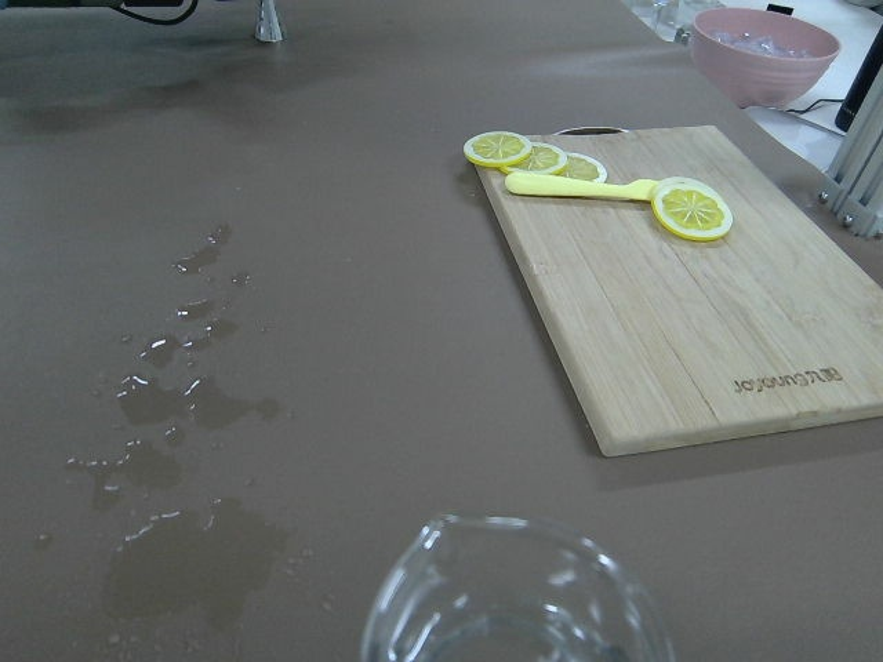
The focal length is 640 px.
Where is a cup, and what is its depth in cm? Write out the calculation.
Pixel: (489, 589)
Opposite edges: (381, 588), (642, 588)
Span in the image = 642 − 381 = 261 px
True span ≈ 12.1 cm
Distance = focal length × true span ÷ span in the image = 640 × 12.1 ÷ 261 = 29.7 cm
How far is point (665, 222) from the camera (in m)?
0.469
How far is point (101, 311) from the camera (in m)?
0.410
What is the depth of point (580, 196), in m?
0.502
